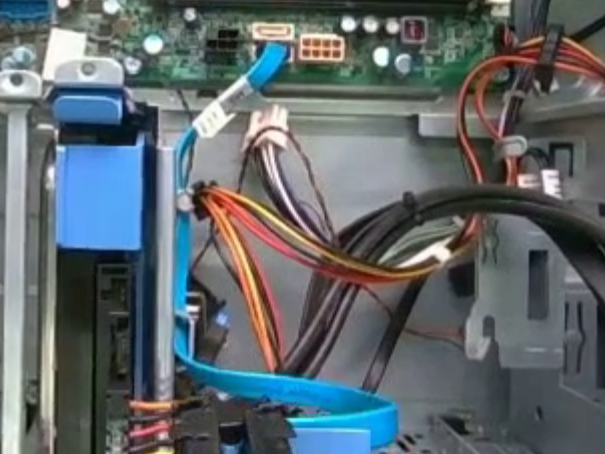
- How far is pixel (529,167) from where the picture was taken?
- about 0.330 metres
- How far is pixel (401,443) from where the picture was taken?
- about 0.349 metres
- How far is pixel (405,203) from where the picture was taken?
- about 0.307 metres
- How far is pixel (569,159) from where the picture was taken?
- about 0.310 metres
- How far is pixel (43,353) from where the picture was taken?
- about 0.199 metres
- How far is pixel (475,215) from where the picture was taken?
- about 0.317 metres
